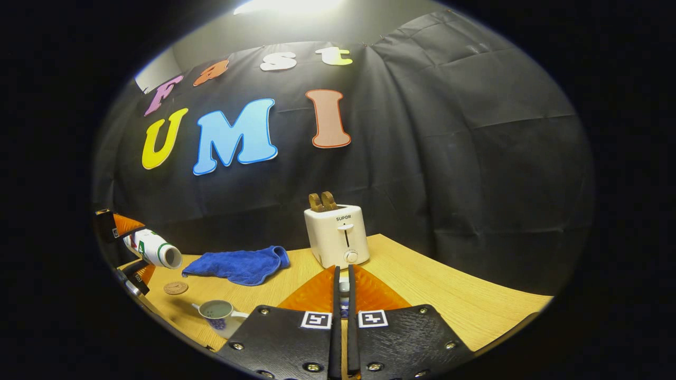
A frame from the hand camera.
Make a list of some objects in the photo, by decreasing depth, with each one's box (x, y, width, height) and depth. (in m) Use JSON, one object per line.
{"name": "colorful letter", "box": [306, 89, 45, 59], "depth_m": 0.646}
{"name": "colorful letter", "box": [193, 99, 84, 77], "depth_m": 0.549}
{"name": "blue cloth", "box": [182, 246, 108, 40], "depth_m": 0.382}
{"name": "white toaster", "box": [304, 205, 66, 64], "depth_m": 0.375}

